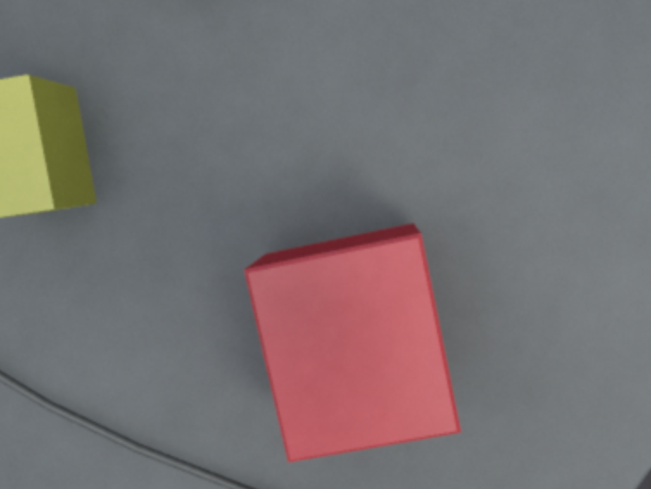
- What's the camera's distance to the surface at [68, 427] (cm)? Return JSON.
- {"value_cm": 25.9}
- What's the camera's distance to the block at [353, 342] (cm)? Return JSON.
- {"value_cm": 20.4}
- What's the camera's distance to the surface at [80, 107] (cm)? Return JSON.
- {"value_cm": 24.6}
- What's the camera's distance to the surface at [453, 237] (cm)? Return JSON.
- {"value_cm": 24.1}
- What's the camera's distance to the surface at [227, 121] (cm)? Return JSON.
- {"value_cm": 24.2}
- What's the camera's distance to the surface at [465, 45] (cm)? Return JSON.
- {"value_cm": 23.4}
